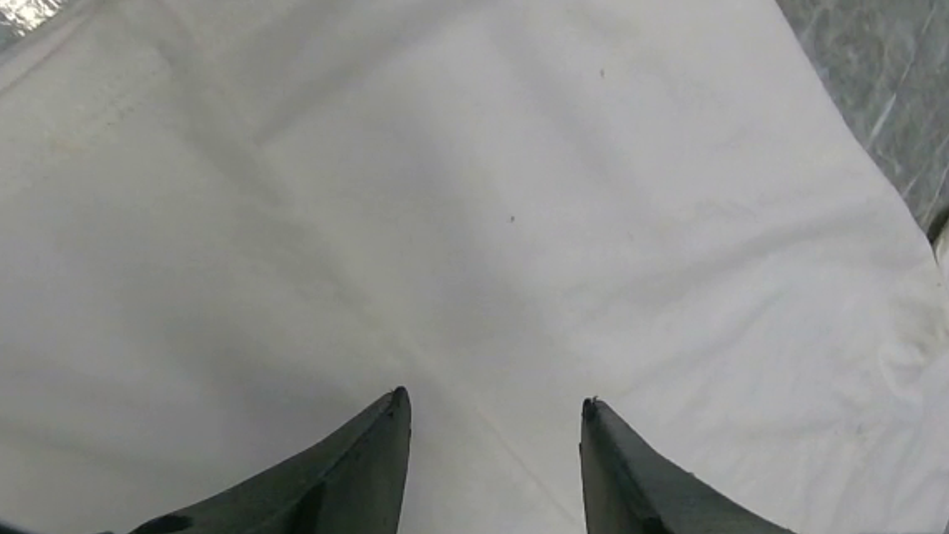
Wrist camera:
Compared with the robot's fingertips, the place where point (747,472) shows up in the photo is lower.
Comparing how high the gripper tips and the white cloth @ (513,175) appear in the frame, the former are lower.
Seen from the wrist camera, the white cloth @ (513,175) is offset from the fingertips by 2 millimetres to the right.
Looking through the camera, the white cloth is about 229 millimetres away.
